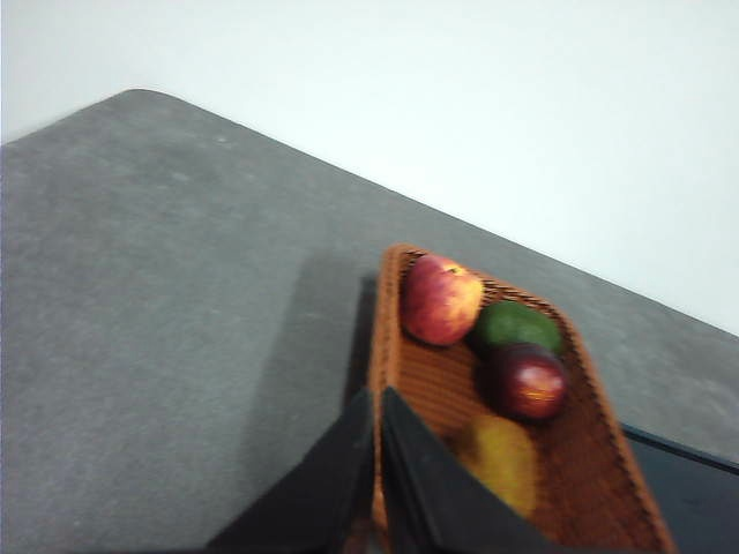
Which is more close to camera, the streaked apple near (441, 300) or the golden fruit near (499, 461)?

the golden fruit

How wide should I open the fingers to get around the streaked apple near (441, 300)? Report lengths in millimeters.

68 millimeters

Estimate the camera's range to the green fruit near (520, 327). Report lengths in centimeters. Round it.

45 centimeters

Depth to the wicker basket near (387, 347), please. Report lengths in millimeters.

350 millimeters

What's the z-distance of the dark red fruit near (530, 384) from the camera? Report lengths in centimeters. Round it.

39 centimeters

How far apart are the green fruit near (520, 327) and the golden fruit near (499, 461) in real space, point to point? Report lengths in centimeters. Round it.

17 centimeters

